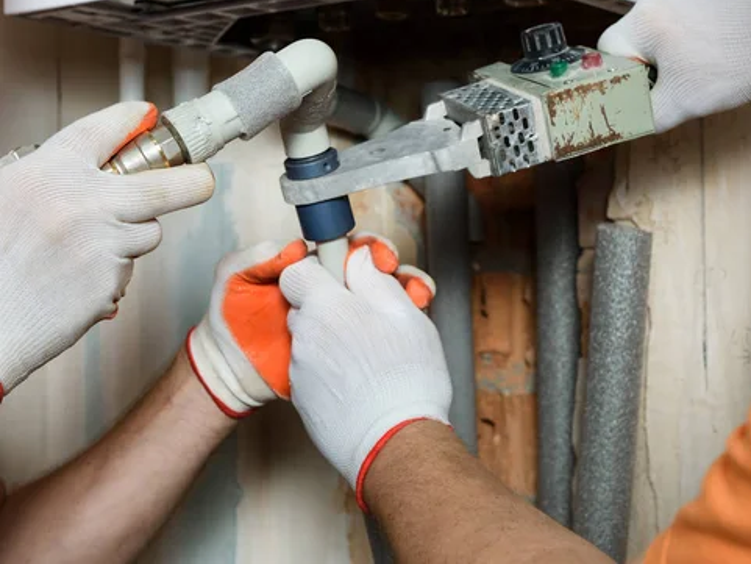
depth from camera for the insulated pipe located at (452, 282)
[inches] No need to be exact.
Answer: ~44 in.
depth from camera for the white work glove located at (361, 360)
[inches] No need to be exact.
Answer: ~36 in.
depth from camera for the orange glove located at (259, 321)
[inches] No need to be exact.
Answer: ~40 in.
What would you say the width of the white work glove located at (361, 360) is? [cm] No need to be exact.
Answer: ~10 cm.
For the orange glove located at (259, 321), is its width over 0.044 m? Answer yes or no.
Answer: Yes.
